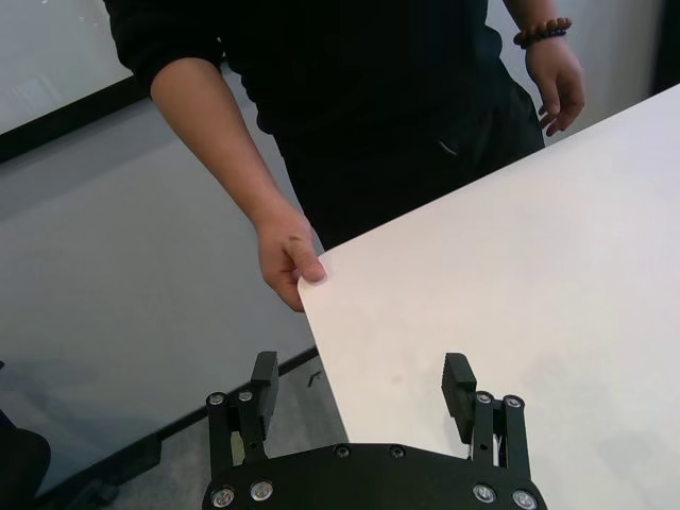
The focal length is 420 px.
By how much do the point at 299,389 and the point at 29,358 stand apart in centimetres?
83.5

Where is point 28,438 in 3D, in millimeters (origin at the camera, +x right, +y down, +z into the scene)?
(-798, 465, 1074)

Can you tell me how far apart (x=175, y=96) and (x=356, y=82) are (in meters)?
0.207

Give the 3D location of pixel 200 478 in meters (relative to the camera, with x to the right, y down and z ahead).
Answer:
(-0.421, 0.684, 1.290)

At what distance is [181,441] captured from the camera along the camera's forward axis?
1.454 m

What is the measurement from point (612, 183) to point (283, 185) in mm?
996

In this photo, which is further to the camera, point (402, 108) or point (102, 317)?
point (102, 317)

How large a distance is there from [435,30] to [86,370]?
1.380 meters

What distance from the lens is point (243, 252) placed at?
131.0 cm

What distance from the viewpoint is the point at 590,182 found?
0.367 metres

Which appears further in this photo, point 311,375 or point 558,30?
point 311,375

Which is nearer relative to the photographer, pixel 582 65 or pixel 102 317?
pixel 102 317

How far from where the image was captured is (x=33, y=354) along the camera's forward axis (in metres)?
1.239

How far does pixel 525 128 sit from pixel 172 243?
99.0 cm

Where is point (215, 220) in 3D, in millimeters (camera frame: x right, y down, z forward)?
(-356, -116, 1236)

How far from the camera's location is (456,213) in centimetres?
41.3

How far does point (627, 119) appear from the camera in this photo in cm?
43.7

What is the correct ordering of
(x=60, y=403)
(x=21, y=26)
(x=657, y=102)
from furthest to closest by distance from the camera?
1. (x=60, y=403)
2. (x=21, y=26)
3. (x=657, y=102)

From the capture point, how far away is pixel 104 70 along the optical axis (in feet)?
3.231

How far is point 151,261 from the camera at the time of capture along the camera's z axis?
122.8 centimetres

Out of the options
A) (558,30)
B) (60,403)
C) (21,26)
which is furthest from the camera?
(60,403)

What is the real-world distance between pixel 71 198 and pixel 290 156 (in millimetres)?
792

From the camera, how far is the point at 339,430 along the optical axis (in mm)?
1240
